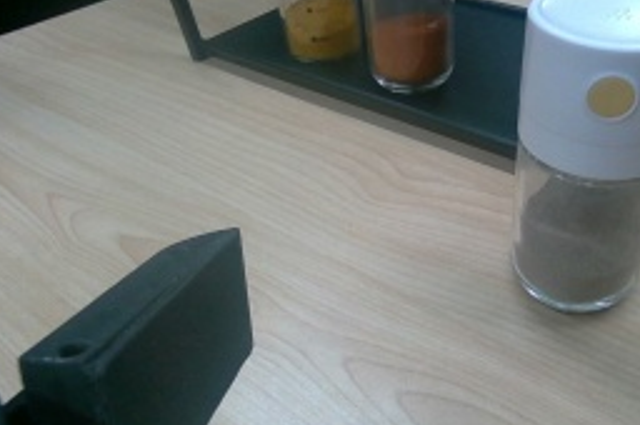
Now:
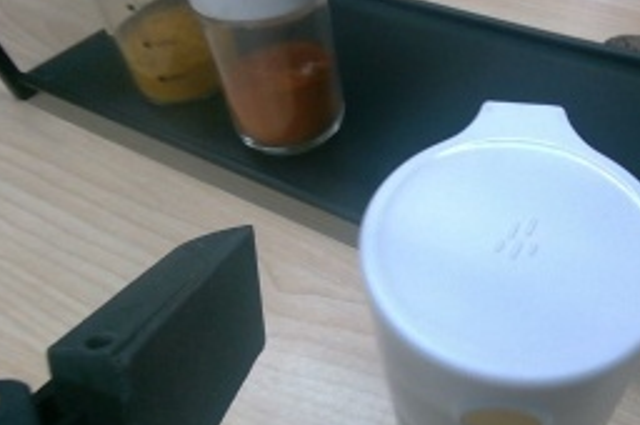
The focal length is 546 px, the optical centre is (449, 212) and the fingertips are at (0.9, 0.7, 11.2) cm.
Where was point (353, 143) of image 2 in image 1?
[457, 89]
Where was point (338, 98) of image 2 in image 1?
[451, 56]
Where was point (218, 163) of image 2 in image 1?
[352, 101]
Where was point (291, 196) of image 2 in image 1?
[409, 123]
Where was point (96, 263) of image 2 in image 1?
[263, 157]
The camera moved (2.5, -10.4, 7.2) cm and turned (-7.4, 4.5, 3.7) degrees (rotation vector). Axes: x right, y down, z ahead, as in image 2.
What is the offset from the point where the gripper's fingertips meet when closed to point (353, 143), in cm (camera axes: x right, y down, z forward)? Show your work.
In image 1: (457, 89)
Lens distortion: small
Corrected for the turn = (457, 89) rotated by (7.4, -4.5, -3.7) degrees = (403, 13)
Parallax in y = 13 − 143 = -130 px
Pixels from centre = 13 − 212 = -199 px
Depth = (focal length × move down − pixels from centre × move ahead) ÷ parallax = (546 × (-10.4) − (-199) × 7.2) ÷ (-130) = (-5678.4 − (-1432.8)) ÷ (-130) = -4245.6 ÷ (-130) = 32.7 cm
Right of the camera = (x − centre x) × depth ÷ focal length = (353 − 449) × 32.7 ÷ 546 = -5.7 cm
Down from the camera = (y − centre y) × depth ÷ focal length = (143 − 212) × 32.7 ÷ 546 = -4.1 cm
From the fingertips = (right, down, depth) − fingertips = (-5.7, -4.1, 32.7) − (0.9, 0.7, 11.2) = (-6.6, -4.8, 21.5) cm
Between the fingers? no
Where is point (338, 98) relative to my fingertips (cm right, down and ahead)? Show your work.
In image 1: (451, 56)
Lens distortion: small
Corrected for the turn = (451, 56) rotated by (7.4, -4.5, -3.7) degrees = (394, -23)
Parallax in y = -23 − 98 = -121 px
Pixels from centre = -23 − 212 = -235 px
Depth = (focal length × move down − pixels from centre × move ahead) ÷ parallax = (546 × (-10.4) − (-235) × 7.2) ÷ (-121) = (-5678.4 − (-1692)) ÷ (-121) = -3986.4 ÷ (-121) = 32.9 cm
Right of the camera = (x − centre x) × depth ÷ focal length = (338 − 449) × 32.9 ÷ 546 = -6.7 cm
Down from the camera = (y − centre y) × depth ÷ focal length = (98 − 212) × 32.9 ÷ 546 = -6.9 cm
From the fingertips = (right, down, depth) − fingertips = (-6.7, -6.9, 32.9) − (0.9, 0.7, 11.2) = (-7.6, -7.6, 21.7) cm
Between the fingers? no
